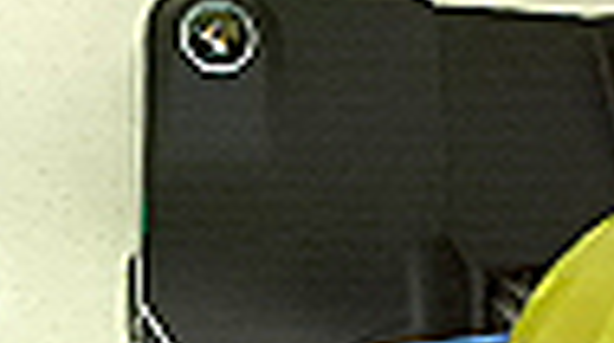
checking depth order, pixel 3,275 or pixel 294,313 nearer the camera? Pixel 294,313.
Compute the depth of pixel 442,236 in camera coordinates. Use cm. 43.4cm.
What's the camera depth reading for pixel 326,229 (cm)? 43.3cm.
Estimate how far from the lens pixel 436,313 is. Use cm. 42.0cm.
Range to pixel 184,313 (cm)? 41.2cm.
